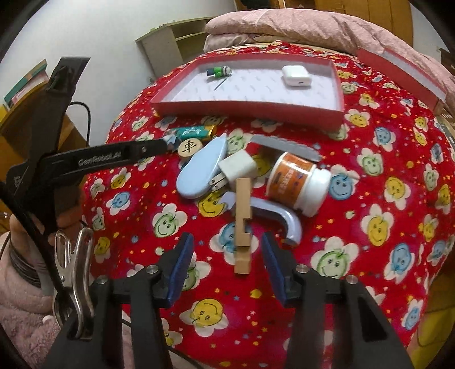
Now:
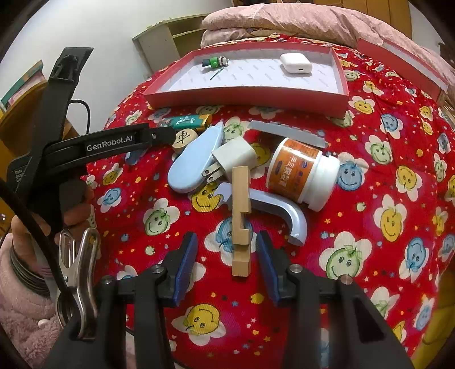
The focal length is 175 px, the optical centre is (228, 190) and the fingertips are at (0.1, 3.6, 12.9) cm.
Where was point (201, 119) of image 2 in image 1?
[206, 130]
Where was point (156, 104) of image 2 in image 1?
[162, 111]
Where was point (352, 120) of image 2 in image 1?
[347, 133]
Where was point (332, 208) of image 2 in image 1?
[324, 215]
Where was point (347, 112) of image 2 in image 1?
[343, 126]
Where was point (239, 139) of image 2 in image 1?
[242, 152]
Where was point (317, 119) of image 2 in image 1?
[313, 132]
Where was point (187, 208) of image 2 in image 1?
[194, 213]
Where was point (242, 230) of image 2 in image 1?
[244, 233]
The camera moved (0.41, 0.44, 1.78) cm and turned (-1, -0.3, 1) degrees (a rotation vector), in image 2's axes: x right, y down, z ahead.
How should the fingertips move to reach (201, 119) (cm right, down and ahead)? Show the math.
Same point in image 1: (206, 130)
Lens distortion: small
Without the rotation = (206, 130) rotated by (1, 0.3, -1) degrees = (206, 127)
Shift in y = 127 - 119 = 8 px, too small to triangulate
Depth by eye ≈ 18.5 cm
Right of the camera ≈ -3.1 cm
Down from the camera ≈ -8.1 cm
From the fingertips = (right, down, depth) - fingertips = (-3.1, -8.1, 18.5) - (0.1, 3.6, 12.9) = (-3.2, -11.7, 5.6) cm
Is that point where the fingertips would close? no
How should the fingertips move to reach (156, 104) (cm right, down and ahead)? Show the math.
Same point in image 1: (162, 111)
Lens distortion: too large to triangulate
Depth by eye ≈ 23.3 cm
Right of the camera ≈ -11.2 cm
Down from the camera ≈ -13.5 cm
From the fingertips = (right, down, depth) - fingertips = (-11.2, -13.5, 23.3) - (0.1, 3.6, 12.9) = (-11.3, -17.1, 10.4) cm
Is that point where the fingertips would close? no
